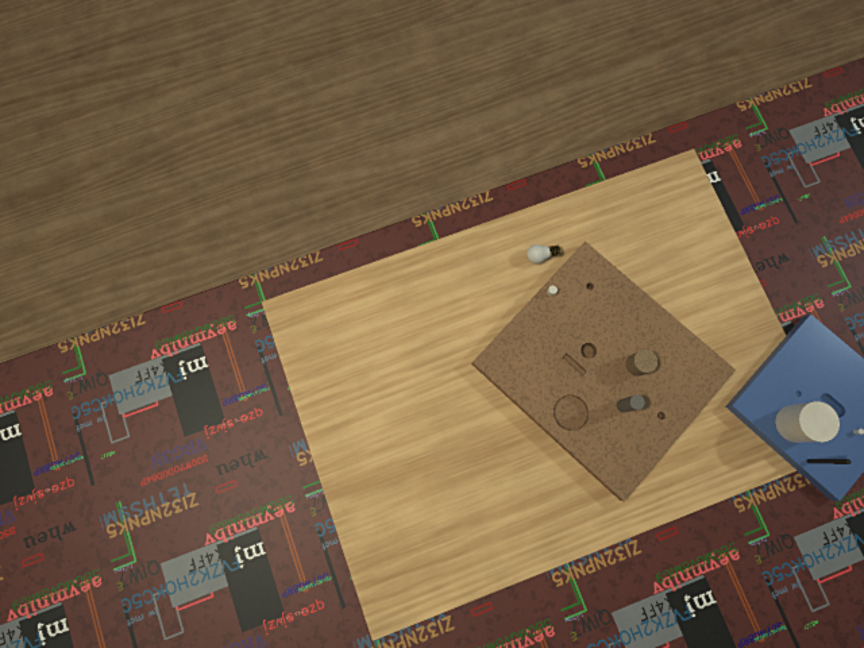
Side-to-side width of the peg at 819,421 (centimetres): 3.7
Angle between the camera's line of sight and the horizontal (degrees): 78
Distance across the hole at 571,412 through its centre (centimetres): 3.6
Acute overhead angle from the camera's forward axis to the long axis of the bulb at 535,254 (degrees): 78
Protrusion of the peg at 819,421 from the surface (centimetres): 4.1
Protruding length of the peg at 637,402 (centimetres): 4.4
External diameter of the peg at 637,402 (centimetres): 1.4
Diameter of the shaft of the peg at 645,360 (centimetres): 2.3
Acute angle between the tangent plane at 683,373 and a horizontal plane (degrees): 0
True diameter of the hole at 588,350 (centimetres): 1.6
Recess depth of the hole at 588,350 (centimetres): 1.3
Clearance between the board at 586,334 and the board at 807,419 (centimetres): 2.0
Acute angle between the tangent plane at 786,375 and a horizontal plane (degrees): 0
